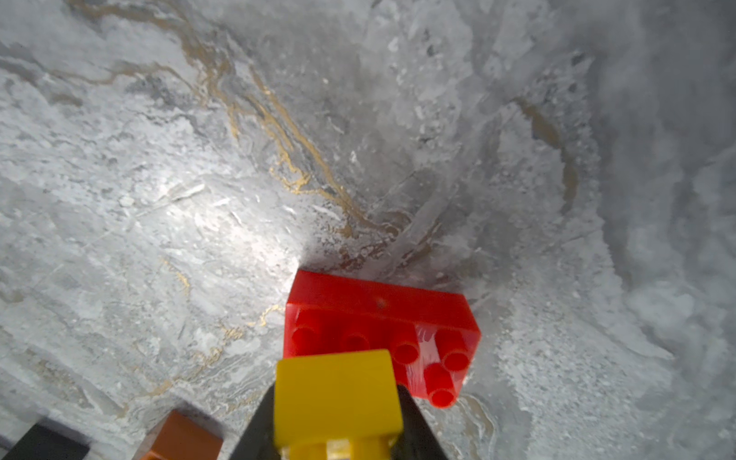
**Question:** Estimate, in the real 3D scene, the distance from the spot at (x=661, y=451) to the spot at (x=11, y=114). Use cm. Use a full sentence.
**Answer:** The real-world distance between the spot at (x=661, y=451) and the spot at (x=11, y=114) is approximately 28.9cm.

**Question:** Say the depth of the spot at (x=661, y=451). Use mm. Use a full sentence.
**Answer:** The estimated depth of the spot at (x=661, y=451) from the camera is 156mm.

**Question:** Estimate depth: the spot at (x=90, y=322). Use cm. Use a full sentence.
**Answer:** The spot at (x=90, y=322) appears at a camera distance of 12.1cm.

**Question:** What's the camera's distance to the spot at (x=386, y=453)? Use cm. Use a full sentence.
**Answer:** Along the camera's viewing axis, the spot at (x=386, y=453) is 7.3cm out.

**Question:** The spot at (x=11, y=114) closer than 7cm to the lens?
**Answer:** Nope

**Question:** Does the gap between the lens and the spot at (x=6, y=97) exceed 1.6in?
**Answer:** Yep

